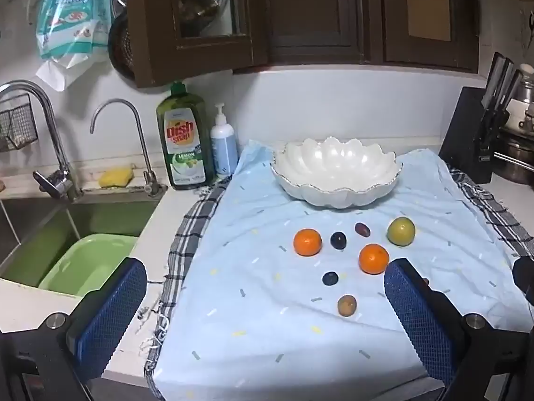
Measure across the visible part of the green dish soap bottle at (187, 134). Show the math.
Physical size: about 11.0 cm
Edges: (160, 138), (208, 131)
Size in pixels = sqrt((208 - 160)^2 + (138 - 131)^2) = 49 px
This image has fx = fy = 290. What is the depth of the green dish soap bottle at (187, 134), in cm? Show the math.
Depth = focal length * physical size / size in pixels = 290 * 11.0 / 49 = 65.1 cm
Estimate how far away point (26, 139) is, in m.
0.70
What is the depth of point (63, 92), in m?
0.67
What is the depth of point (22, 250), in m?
0.51
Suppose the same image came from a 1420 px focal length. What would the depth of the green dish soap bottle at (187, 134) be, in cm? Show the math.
Depth = focal length * physical size / size in pixels = 1420 * 11.0 / 49 = 318.8 cm
